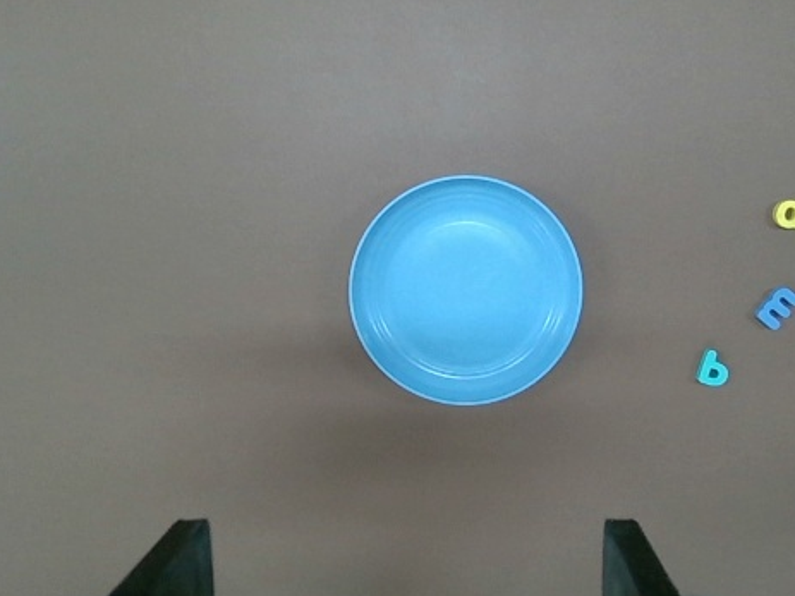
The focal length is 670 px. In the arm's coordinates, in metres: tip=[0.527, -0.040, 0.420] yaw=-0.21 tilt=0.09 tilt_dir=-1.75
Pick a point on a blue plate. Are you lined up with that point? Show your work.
Blue plate: pixel (467, 282)
Spot straight below the gripper: (438, 269)
Gap right in the image: about 0.025 m
Gap up in the image: about -0.012 m
Image right, in the arm's axes = (cos(yaw), sin(yaw)) = (cos(-0.21), sin(-0.21)) = (0.978, -0.208)
Image up, in the arm's axes = (-sin(yaw), cos(yaw)) = (0.208, 0.978)
Move = gap right * image right + gap up * image up = 0.025 * (0.978, -0.208) + (-0.012) * (0.208, 0.978) = (0.022, -0.017) m
Target = tip + move = (0.527, -0.040) + (0.022, -0.017) = (0.549, -0.057) m
Length of the move = sqrt(0.022^2 + (-0.017)^2) = 0.028 m
Lined up (within 0.02 m)? 0.028 >= 0.02, so no
